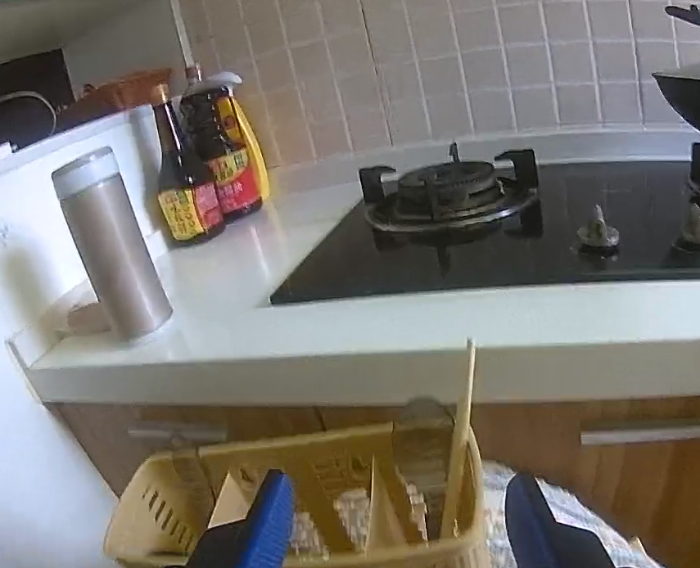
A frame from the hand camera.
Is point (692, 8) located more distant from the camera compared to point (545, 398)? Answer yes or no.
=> Yes.
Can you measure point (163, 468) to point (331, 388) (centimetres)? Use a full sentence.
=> The direct distance between point (163, 468) and point (331, 388) works out to 16.6cm.
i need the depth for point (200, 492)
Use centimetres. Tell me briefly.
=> From the lens, point (200, 492) is about 26.6cm away.
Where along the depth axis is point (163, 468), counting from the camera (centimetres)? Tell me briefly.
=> The picture puts point (163, 468) at a depth of 26.1cm.
